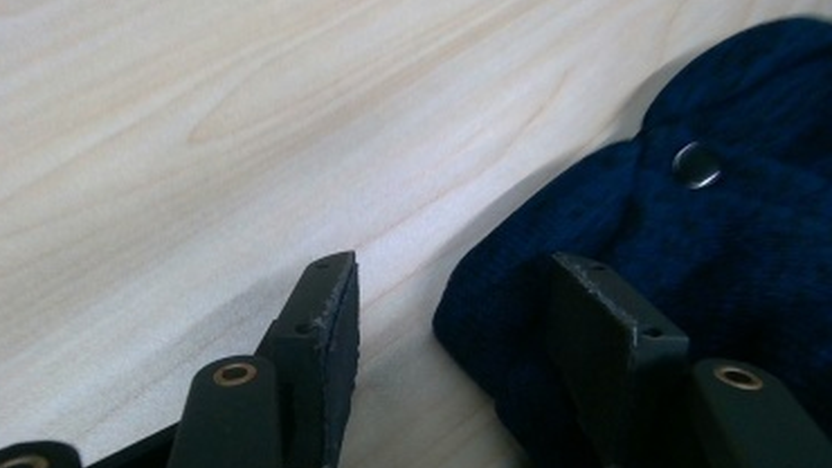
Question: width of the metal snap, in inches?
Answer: 0.5 in

